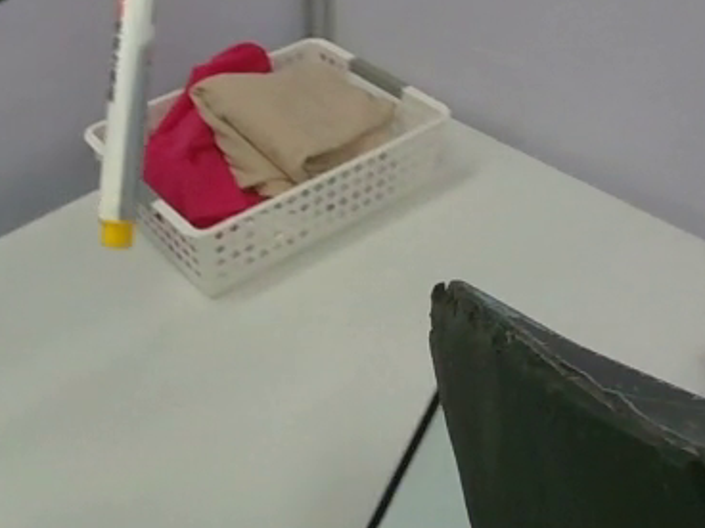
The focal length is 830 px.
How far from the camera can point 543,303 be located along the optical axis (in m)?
0.73

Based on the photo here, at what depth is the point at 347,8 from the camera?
982 millimetres

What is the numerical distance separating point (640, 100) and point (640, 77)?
2.2 centimetres

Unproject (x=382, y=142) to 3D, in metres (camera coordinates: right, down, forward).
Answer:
(0.026, -0.117, 0.806)

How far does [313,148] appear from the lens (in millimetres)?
716

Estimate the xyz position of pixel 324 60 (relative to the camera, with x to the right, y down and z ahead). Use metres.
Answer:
(-0.031, -0.221, 0.891)

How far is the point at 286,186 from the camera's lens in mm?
727

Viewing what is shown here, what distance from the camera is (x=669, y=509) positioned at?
0.08 m

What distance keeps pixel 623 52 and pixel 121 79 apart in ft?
2.16

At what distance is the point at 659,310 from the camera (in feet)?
2.40

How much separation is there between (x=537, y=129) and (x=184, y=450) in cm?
49.5

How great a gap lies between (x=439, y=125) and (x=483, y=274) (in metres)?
0.15

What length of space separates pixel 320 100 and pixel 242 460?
357 mm

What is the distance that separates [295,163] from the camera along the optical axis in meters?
0.71

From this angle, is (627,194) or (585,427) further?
(627,194)

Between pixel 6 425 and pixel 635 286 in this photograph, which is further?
pixel 635 286

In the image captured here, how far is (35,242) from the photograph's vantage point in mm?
772

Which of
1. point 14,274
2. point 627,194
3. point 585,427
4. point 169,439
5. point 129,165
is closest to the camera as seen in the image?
point 585,427

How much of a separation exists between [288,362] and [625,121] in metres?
0.39

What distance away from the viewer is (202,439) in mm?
613

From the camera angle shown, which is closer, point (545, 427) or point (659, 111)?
point (545, 427)

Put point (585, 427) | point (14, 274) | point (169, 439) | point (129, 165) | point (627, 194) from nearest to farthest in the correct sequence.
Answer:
point (585, 427) → point (129, 165) → point (169, 439) → point (14, 274) → point (627, 194)

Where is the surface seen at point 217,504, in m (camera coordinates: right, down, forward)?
(-0.095, 0.165, 0.576)
